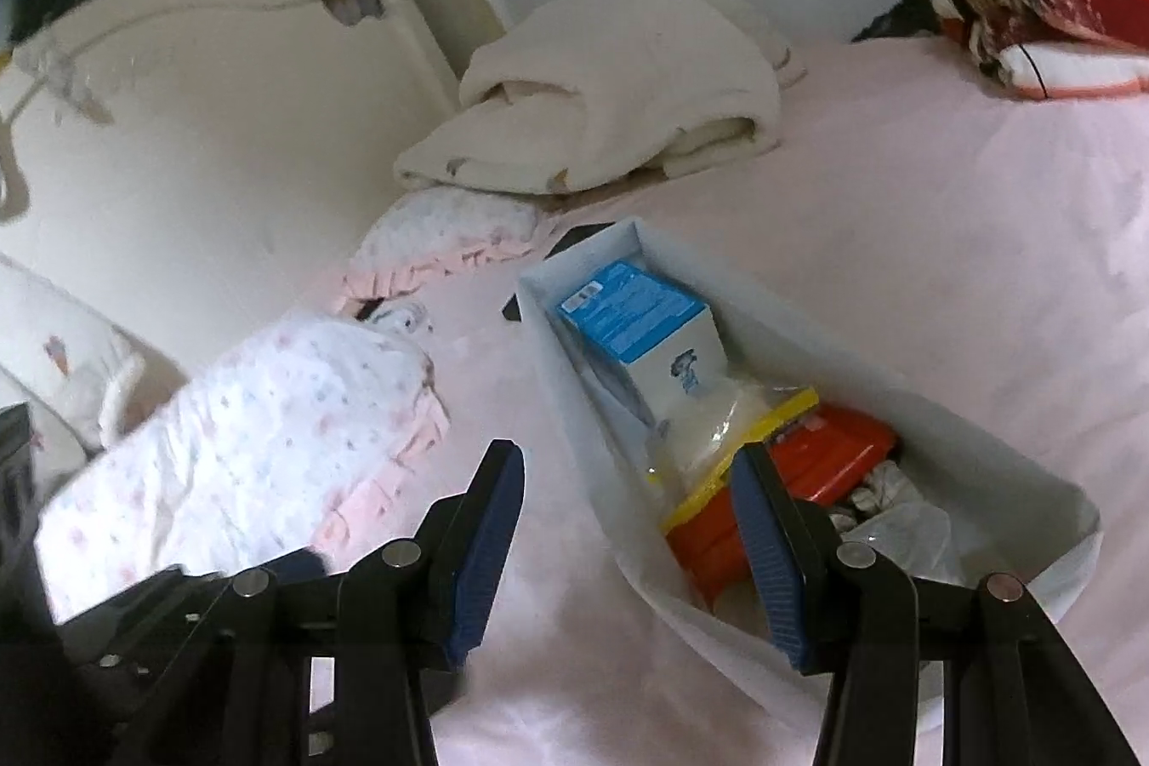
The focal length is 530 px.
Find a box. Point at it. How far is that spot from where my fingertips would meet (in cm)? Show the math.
Where the fingertips would meet: at (630, 466), depth ≈ 12.9 cm
Box: at (655, 335), depth ≈ 29.3 cm
Ahead = object depth - fingertip depth = 29.3 - 12.9 = 16.4 cm
Right of the fingertips ≈ 1.5 cm
Down from the fingertips ≈ -2.8 cm
Distance = √(ahead² + right² + down²) = √(16.4² + 1.5² + (-2.8)²) = 16.7 cm
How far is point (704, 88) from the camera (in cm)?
63.6
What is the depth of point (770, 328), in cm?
25.6
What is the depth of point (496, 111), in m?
0.773
